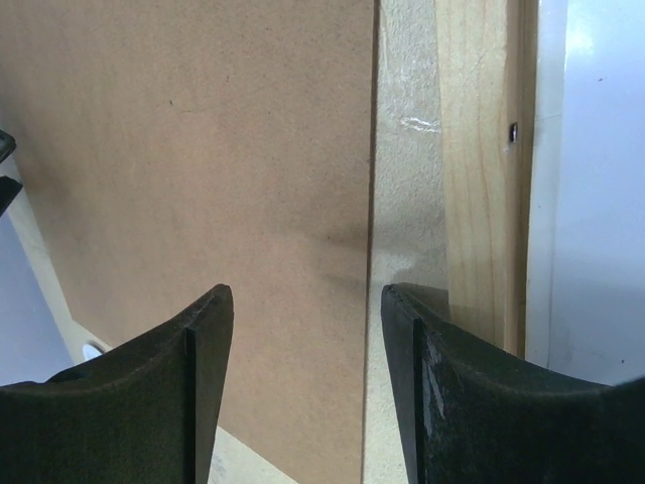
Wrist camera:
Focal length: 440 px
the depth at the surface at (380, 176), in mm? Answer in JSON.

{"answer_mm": 133}

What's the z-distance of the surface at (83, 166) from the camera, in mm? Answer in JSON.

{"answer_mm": 255}

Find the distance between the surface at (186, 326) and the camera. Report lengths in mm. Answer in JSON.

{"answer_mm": 102}

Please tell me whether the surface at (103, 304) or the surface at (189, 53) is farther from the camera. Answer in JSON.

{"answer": "surface at (103, 304)"}

